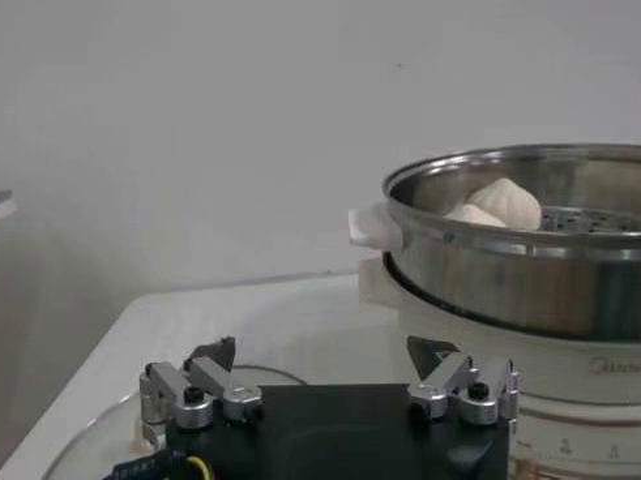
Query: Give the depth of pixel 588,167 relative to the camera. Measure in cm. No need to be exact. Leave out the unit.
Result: 47
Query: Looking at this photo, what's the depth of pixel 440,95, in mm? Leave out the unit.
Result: 640
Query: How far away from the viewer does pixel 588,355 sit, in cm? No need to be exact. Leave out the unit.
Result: 28
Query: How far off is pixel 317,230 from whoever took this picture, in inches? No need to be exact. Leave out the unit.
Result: 28
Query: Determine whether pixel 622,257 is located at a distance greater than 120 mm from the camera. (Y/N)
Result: Y
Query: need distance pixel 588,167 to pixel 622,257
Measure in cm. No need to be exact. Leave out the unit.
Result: 26
